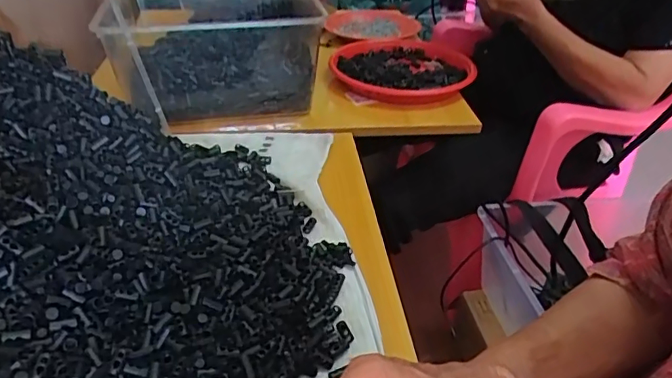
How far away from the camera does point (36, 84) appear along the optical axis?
0.532 m

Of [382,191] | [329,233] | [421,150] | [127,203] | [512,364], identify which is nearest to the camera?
[512,364]

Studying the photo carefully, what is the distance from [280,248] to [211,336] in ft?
0.396

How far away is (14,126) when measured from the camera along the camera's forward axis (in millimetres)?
515

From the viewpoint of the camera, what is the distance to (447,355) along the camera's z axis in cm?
110.9

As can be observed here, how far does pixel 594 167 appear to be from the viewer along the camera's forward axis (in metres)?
0.897

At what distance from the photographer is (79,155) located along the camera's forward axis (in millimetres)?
493

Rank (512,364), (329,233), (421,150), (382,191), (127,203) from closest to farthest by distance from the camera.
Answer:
(512,364) → (127,203) → (329,233) → (382,191) → (421,150)

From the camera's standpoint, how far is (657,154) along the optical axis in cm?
98.6

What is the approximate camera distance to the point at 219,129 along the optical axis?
0.723m

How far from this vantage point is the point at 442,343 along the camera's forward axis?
1.106m

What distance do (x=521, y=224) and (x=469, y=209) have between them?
8.6 centimetres

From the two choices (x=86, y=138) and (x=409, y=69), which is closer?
(x=86, y=138)

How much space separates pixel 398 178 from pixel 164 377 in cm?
58.0

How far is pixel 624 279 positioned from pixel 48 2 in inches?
26.48

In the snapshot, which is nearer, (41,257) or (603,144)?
(41,257)

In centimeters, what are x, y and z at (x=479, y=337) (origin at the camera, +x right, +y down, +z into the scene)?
(20.0, 20.7, 72.5)

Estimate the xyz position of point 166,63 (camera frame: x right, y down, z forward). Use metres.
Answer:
(-0.242, -0.180, 0.744)

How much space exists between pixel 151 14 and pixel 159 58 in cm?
39.1

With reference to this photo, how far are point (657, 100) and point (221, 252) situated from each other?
76.5cm

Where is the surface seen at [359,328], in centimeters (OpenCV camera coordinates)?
(2.0, 11.8, 43.9)

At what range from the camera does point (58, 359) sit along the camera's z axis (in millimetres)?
363

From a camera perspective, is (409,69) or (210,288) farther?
(409,69)
